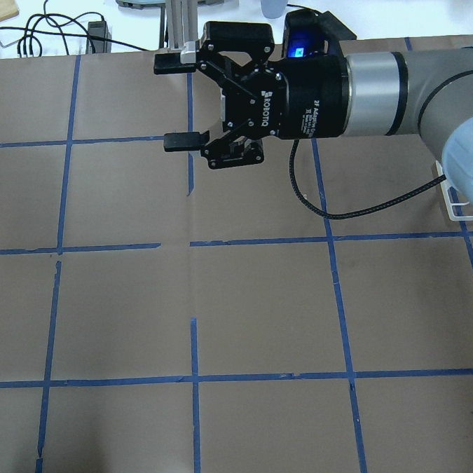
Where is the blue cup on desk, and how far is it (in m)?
(269, 8), 1.168 m
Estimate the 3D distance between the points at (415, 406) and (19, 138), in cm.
87.0
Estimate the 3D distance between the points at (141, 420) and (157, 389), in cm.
5.3
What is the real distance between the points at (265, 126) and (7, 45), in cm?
99.1
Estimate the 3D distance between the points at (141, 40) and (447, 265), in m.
0.858
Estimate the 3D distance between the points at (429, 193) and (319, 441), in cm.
49.4
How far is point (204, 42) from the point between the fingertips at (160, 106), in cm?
8.5
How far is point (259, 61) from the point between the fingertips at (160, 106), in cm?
10.4
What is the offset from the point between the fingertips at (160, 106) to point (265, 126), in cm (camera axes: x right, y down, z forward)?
10.3, 1.9, 0.5
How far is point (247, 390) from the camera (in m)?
0.775
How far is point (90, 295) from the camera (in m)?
0.857
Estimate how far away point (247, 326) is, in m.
0.818
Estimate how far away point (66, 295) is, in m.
0.861
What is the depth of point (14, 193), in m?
0.950
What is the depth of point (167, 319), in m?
0.828
